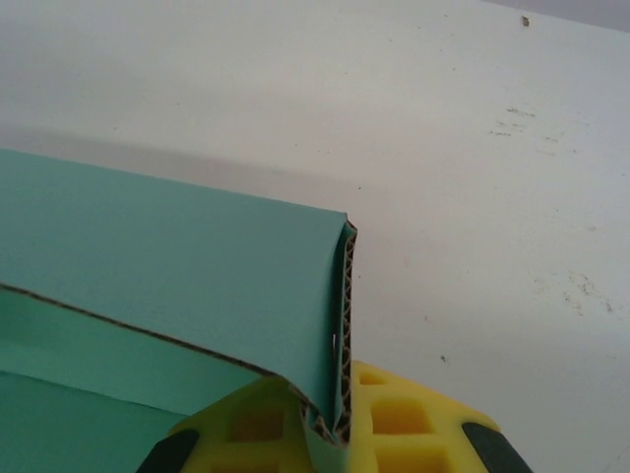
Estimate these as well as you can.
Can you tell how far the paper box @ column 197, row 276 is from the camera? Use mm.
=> 83 millimetres
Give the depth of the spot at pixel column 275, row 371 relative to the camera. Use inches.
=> 2.5 inches
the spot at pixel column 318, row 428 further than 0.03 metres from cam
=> Yes
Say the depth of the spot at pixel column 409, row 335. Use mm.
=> 185 millimetres
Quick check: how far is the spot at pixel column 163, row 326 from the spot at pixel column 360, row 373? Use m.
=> 0.042 metres
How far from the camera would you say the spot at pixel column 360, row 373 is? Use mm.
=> 83 millimetres
